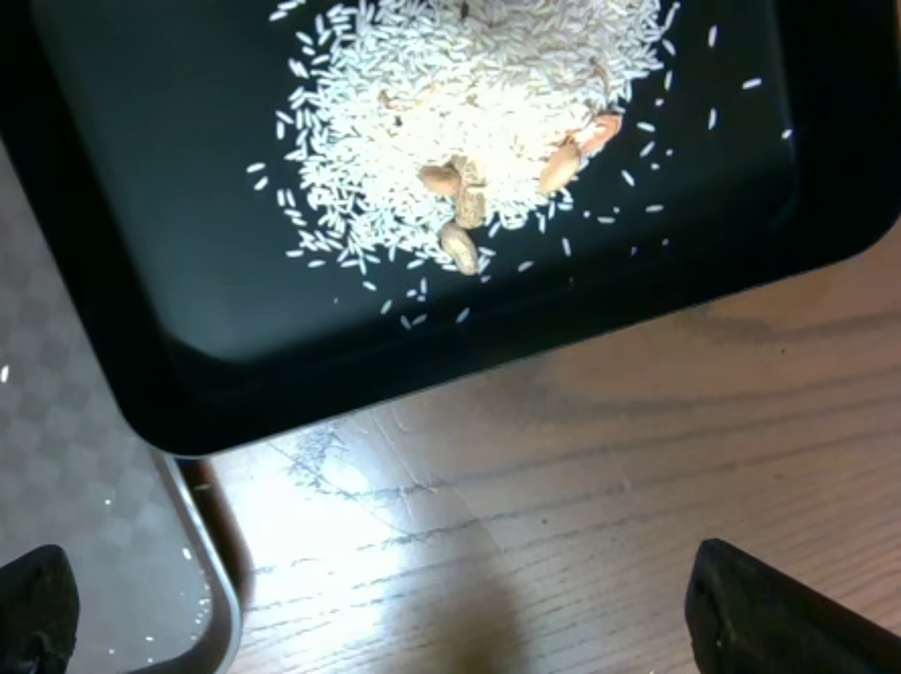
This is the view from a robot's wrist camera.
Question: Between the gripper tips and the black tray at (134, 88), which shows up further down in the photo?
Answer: The gripper tips

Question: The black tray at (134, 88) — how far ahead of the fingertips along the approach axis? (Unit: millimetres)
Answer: Around 182mm

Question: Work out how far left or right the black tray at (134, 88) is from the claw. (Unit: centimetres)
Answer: Left by 8.5cm

